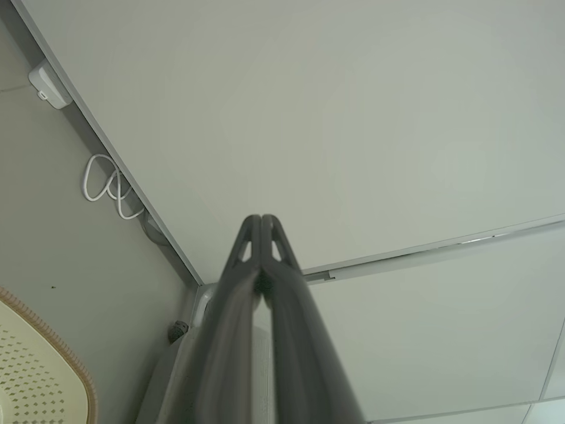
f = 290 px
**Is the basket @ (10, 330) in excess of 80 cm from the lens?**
no

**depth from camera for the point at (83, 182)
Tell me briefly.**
I'd estimate 66.6 cm.

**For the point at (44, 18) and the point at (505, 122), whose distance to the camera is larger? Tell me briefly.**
My answer is the point at (505, 122).

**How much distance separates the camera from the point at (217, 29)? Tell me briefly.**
The depth is 54.8 cm.

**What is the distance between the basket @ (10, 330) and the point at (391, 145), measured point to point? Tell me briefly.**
About 76.9 cm apart.

